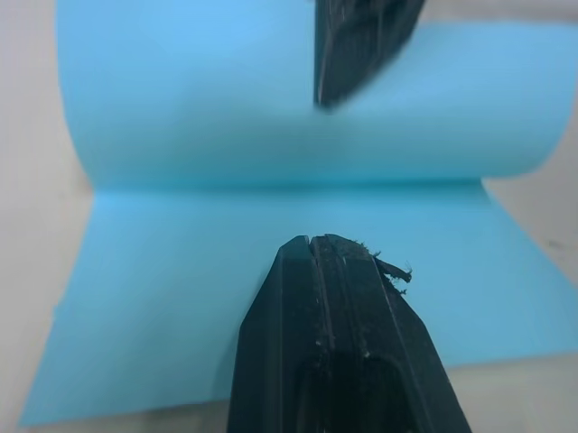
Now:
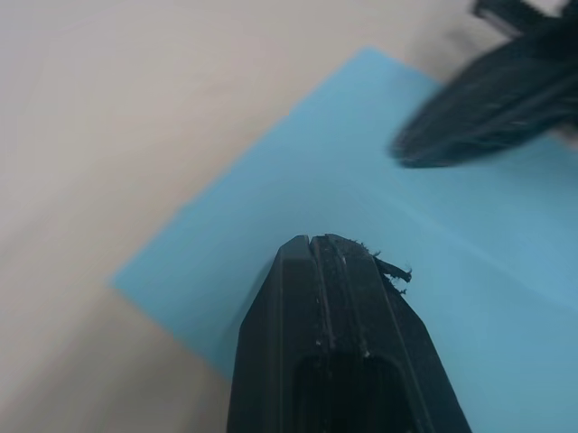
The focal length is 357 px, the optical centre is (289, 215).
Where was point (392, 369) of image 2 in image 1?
on the gripper
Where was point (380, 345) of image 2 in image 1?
on the gripper
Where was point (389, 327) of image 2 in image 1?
on the gripper
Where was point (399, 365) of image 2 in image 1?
on the gripper
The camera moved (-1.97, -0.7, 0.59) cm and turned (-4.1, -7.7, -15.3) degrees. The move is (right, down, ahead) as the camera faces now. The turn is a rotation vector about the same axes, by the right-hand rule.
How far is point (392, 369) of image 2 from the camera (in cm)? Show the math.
Match in image 1: it moves with the camera, so can't triangulate
Estimated depth ~ 5.6 cm
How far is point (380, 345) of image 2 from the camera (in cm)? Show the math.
Match in image 1: it moves with the camera, so can't triangulate
Estimated depth ~ 5.8 cm
